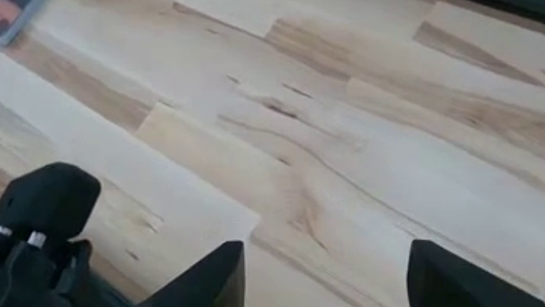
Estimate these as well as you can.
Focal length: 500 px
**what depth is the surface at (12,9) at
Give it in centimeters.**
Roughly 55.9 cm from the viewpoint.

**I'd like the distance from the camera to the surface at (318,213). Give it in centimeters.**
Depth: 36.1 cm.

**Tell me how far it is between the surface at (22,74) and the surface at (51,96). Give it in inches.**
My estimate is 2.2 in.

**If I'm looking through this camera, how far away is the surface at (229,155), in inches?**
15.9 in or so.

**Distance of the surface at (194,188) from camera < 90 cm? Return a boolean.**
True

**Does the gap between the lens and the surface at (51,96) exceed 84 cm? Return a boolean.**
False

